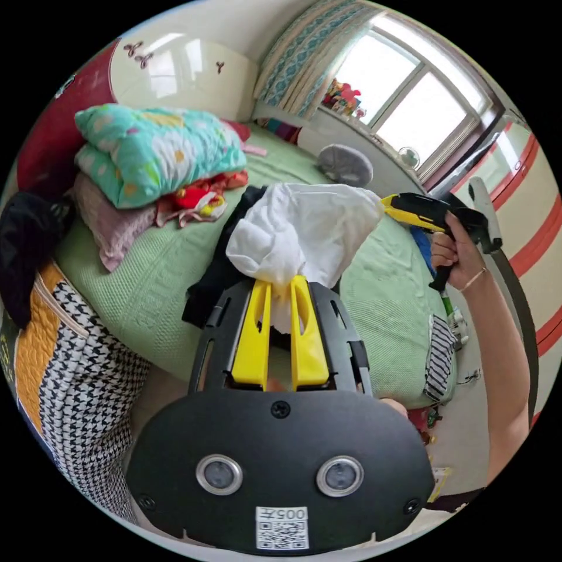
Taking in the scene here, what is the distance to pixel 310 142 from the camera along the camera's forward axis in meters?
1.414

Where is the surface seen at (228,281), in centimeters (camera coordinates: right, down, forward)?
(-9.7, -0.6, 27.1)

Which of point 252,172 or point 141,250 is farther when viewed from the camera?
point 252,172

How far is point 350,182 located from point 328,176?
0.215m

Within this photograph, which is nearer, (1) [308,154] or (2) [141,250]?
(2) [141,250]

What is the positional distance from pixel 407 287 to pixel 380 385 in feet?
2.335

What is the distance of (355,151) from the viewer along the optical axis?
108.1 centimetres

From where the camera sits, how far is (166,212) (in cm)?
40.8

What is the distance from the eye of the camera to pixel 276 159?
102.5 centimetres

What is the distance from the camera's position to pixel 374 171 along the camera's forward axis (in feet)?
4.961

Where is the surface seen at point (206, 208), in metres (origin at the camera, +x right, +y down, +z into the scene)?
(-0.266, -0.259, 0.487)

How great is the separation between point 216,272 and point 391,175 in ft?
7.499

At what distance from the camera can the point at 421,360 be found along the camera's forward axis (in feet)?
2.058

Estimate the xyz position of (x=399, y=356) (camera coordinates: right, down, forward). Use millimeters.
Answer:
(507, 316, 581)

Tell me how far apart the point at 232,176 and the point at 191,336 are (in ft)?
2.133

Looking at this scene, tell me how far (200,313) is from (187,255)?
24.7cm

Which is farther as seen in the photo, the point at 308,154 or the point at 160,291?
the point at 308,154

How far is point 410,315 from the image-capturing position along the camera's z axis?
29.56 inches

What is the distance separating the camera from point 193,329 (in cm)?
34.4

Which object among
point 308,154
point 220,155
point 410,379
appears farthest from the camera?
point 308,154

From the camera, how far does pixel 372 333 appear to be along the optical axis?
581mm

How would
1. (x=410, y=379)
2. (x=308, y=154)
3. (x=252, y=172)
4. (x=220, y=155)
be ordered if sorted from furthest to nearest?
(x=308, y=154)
(x=252, y=172)
(x=410, y=379)
(x=220, y=155)

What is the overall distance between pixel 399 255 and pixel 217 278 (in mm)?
1369
